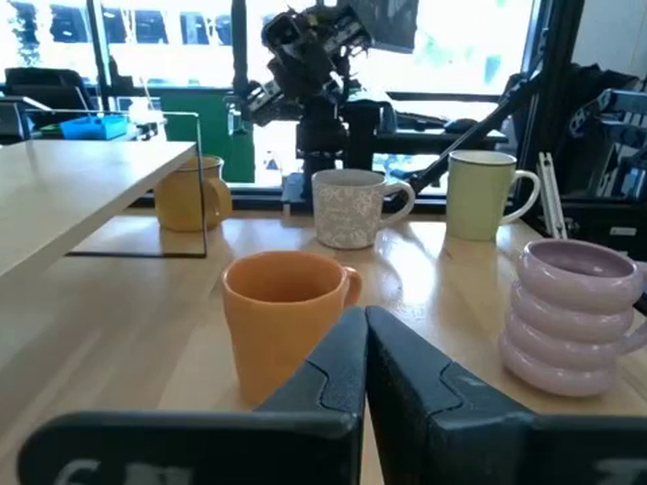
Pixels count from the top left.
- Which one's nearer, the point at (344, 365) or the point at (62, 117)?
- the point at (344, 365)
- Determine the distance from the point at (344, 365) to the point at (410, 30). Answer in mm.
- 1515 mm
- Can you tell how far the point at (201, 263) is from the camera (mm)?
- 567 mm
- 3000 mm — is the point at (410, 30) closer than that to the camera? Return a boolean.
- true
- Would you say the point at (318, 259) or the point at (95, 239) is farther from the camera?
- the point at (95, 239)
